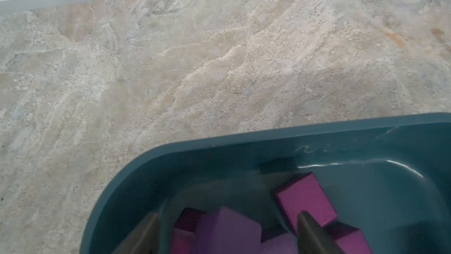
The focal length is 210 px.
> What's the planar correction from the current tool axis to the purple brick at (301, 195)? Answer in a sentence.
In the gripper's own frame, pointing the fingers straight at the purple brick at (301, 195) calls for a shift of 47 mm to the right and 27 mm down.
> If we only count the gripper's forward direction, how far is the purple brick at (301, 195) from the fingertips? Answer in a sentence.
For the fingertips to be even with the purple brick at (301, 195), the arm must advance 35 mm.
